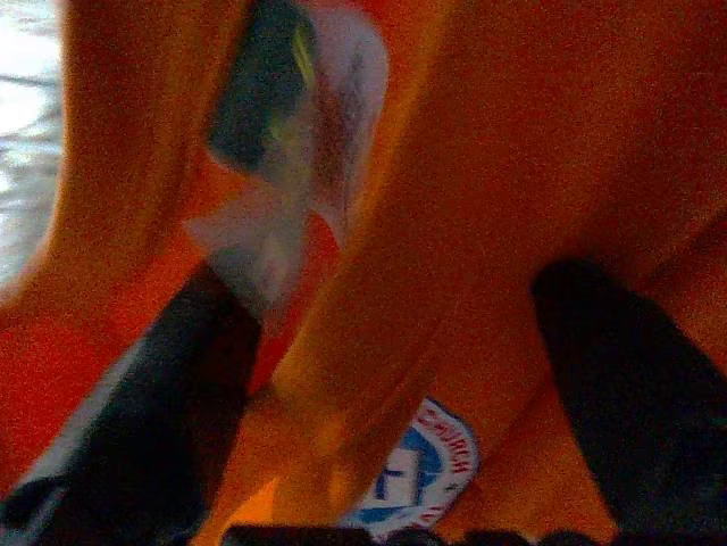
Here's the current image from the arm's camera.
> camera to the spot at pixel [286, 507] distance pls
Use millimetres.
104 millimeters
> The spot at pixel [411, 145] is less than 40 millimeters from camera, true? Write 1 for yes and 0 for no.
0
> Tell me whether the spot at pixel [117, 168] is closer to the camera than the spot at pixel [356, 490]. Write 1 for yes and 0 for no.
1
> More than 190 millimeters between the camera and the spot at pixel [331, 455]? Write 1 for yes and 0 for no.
0
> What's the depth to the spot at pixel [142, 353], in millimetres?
64 millimeters
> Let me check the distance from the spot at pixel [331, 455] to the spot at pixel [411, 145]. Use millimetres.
65 millimeters
